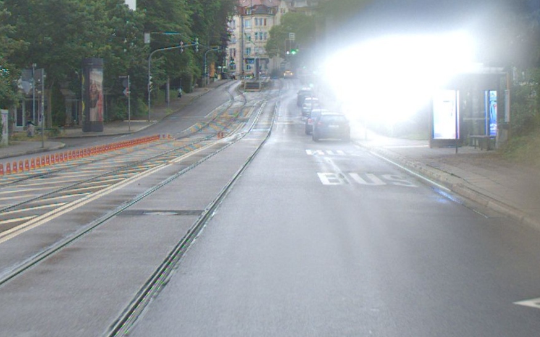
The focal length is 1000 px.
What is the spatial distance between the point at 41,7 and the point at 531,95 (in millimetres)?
35019

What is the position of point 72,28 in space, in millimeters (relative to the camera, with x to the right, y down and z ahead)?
(-11464, -7758, 57851)

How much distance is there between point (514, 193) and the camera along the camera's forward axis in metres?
17.9

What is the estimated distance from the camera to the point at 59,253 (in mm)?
10876

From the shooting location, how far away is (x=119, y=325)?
23.5ft

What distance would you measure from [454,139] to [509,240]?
24.0 metres

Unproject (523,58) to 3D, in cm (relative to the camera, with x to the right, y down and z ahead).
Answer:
(696, -287, 2712)

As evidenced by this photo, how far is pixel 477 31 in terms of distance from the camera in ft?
89.2

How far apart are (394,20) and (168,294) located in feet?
230

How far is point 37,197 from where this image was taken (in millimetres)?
18923

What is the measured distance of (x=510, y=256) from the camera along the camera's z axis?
10966mm

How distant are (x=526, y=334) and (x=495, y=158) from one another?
21.7 m

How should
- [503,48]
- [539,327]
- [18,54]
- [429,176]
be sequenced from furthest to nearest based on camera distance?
[18,54] → [503,48] → [429,176] → [539,327]

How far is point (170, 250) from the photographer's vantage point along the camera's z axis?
36.7ft

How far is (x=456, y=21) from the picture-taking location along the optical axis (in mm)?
29279

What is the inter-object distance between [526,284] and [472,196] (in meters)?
9.30

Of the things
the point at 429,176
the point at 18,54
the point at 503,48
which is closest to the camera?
the point at 429,176

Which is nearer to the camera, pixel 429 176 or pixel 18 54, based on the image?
pixel 429 176

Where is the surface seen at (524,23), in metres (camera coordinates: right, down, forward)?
(6.79, -3.66, 26.24)

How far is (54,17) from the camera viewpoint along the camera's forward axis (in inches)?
2286

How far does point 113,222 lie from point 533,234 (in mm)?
5725

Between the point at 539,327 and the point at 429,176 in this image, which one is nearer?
the point at 539,327
